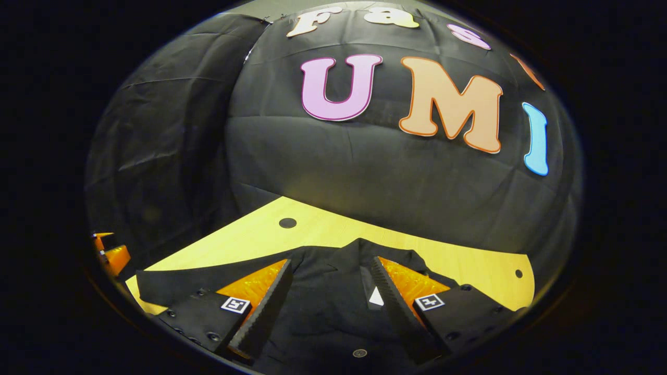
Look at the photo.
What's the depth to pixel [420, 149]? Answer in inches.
~17 inches

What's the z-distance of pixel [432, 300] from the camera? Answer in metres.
~0.07 metres

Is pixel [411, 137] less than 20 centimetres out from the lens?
No

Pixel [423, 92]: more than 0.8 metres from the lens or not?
No

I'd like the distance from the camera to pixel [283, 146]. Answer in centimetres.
~63 centimetres

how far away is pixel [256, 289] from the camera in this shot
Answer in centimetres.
~9 centimetres

